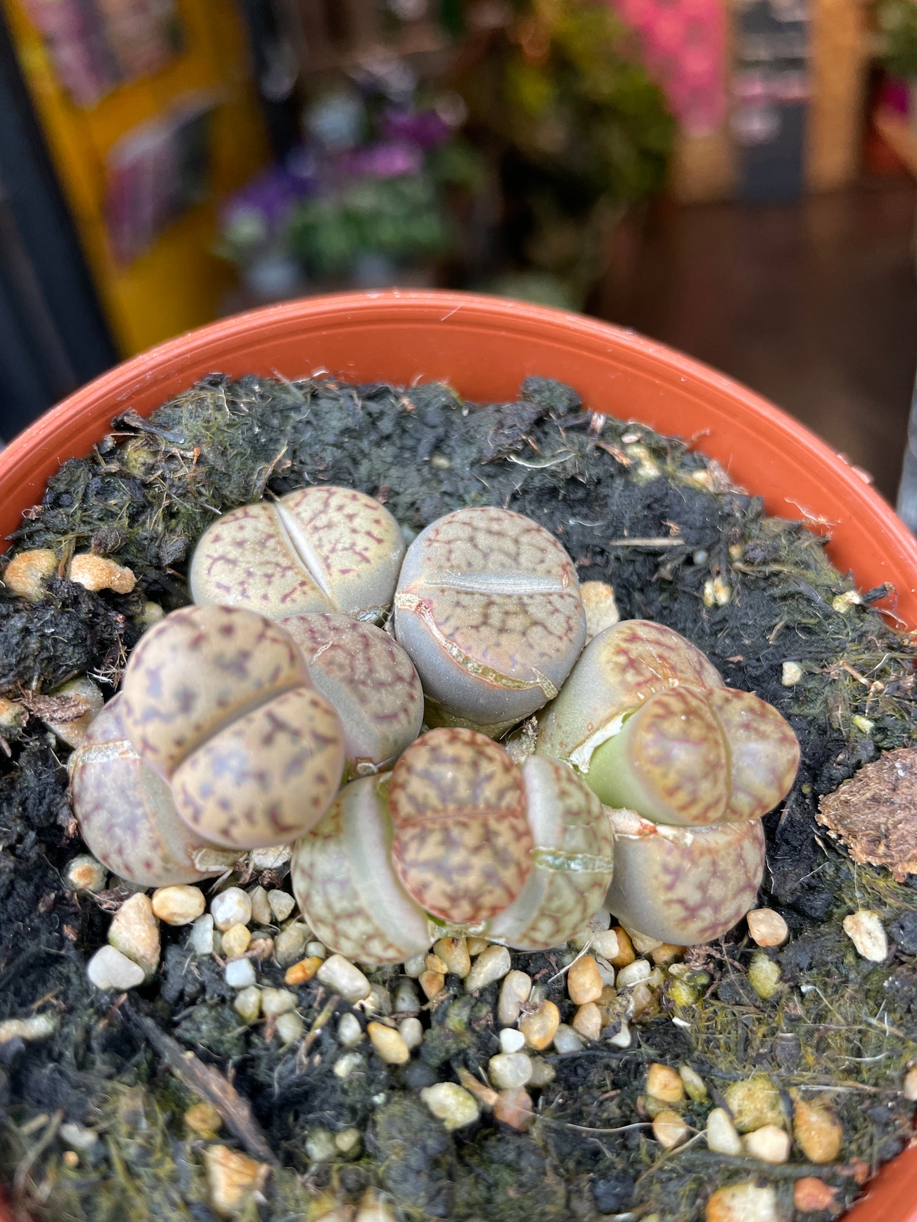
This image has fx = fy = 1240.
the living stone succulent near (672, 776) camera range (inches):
4.1
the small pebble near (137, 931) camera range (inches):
4.4
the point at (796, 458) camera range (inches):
5.3
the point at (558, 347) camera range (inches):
5.6
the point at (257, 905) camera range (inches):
4.5
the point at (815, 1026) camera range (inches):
4.5
